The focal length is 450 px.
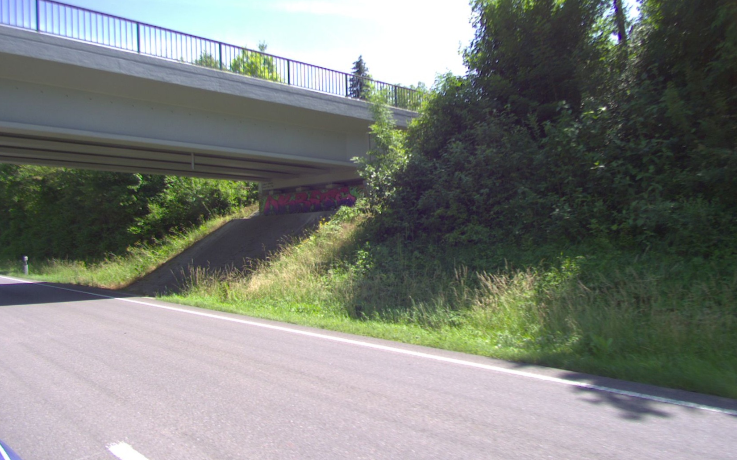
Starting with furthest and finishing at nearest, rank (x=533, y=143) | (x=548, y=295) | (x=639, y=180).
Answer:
1. (x=533, y=143)
2. (x=639, y=180)
3. (x=548, y=295)

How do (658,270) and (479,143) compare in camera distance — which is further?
(479,143)

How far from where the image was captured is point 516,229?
11026 millimetres

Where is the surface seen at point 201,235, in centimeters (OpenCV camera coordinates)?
(-914, 28, 2418)

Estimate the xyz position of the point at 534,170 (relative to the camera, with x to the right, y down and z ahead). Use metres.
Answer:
(4.37, -1.51, 11.84)

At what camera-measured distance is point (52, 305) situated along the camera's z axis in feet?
38.6

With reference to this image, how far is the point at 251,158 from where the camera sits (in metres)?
16.8

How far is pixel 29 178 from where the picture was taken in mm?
33457

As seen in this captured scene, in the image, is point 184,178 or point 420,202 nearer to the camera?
point 420,202

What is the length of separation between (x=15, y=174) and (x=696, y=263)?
45741mm

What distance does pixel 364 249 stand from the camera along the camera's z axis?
13.5 metres

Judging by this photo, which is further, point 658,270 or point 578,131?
point 578,131

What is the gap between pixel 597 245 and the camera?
32.8 ft

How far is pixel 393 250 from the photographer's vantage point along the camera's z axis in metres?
13.0

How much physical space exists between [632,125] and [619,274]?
4396 mm

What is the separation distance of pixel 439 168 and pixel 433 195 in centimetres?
223

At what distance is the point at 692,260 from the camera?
8631 millimetres

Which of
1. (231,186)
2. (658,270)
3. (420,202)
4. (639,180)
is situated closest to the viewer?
(658,270)

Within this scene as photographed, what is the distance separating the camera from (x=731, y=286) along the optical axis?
7.40m

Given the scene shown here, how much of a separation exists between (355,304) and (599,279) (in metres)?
4.89

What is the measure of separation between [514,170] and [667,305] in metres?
5.56

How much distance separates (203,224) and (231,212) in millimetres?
1716

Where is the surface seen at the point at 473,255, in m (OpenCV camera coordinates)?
(2.60, 0.62, 11.09)
